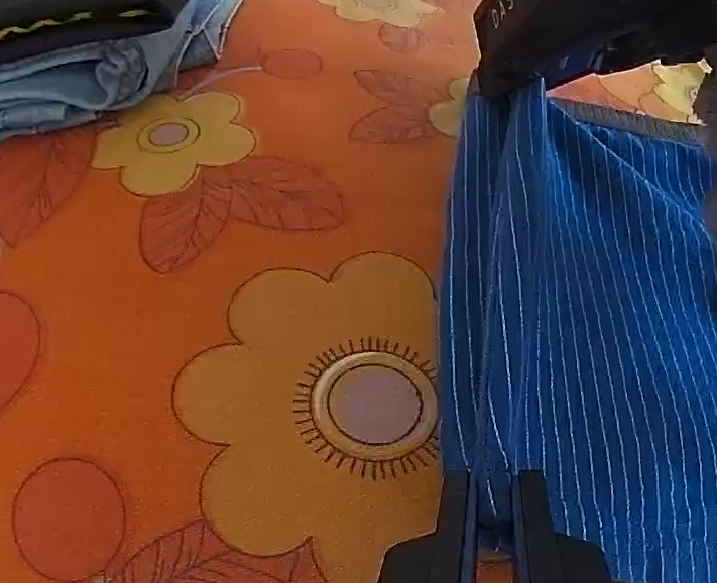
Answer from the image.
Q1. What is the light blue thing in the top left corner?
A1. Folded denim clothing, likely jeans

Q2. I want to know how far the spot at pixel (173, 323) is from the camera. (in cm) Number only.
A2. 17.6

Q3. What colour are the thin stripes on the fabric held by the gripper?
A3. White or pale blue

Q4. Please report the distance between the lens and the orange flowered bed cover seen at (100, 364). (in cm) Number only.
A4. 16.6

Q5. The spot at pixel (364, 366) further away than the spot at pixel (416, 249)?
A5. no

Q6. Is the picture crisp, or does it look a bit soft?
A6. It looks a bit soft and grainy, though the main shapes and patterns are still clear.

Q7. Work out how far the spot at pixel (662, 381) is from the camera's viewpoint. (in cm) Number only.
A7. 15.4

